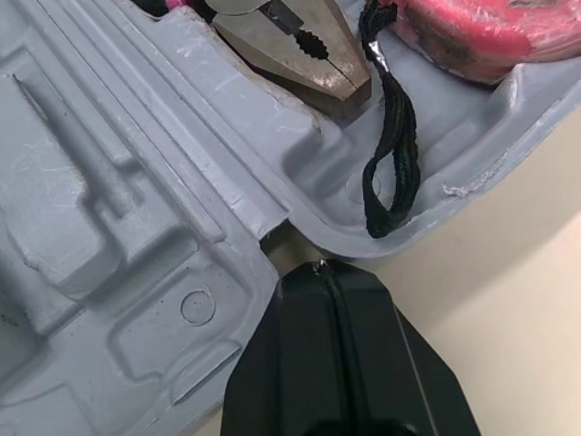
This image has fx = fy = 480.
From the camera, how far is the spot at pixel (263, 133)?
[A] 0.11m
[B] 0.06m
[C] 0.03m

[A]

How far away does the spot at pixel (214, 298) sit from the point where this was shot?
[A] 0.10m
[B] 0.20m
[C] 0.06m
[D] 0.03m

[A]

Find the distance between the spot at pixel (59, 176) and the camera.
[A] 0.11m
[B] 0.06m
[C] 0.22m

[A]

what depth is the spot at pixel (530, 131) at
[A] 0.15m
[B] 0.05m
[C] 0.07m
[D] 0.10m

[D]

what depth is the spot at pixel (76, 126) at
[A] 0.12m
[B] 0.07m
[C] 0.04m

[A]

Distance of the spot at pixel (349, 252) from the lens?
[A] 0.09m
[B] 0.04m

[A]

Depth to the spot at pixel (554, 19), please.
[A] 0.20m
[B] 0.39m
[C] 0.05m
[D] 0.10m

[D]

